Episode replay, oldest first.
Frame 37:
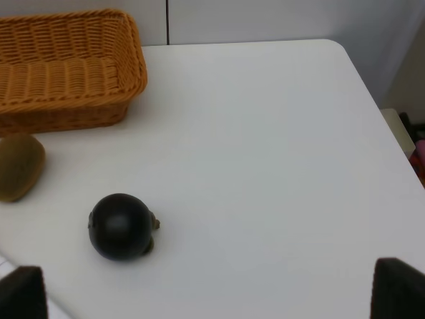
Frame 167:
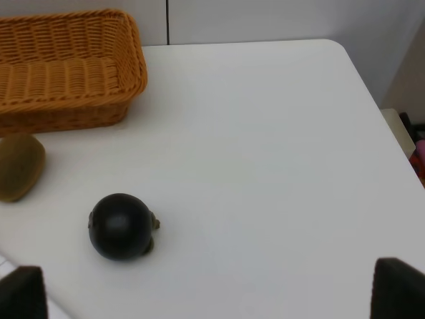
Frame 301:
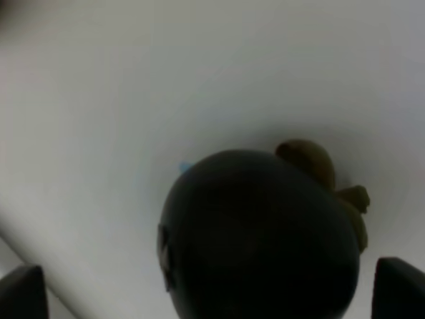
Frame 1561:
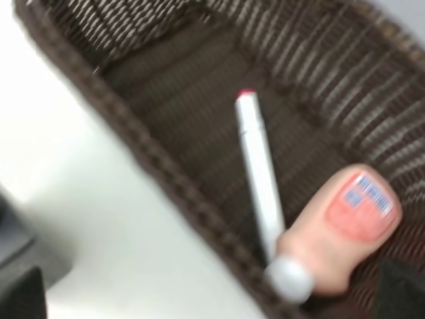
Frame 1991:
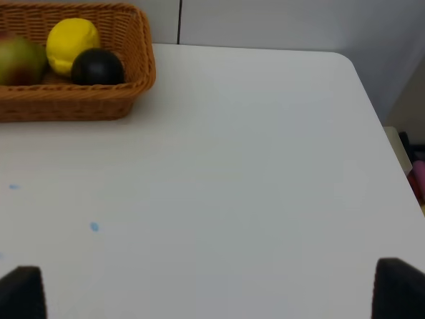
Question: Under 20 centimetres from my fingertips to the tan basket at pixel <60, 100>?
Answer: No.

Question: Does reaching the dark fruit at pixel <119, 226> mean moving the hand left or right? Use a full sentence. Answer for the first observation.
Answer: Relative to the gripper, the dark fruit at pixel <119, 226> is on the left.

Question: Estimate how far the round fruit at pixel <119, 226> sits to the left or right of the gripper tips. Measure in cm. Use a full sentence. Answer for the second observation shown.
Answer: The left/right gap between the gripper fingers and the round fruit at pixel <119, 226> measures 7.2 centimetres to the left.

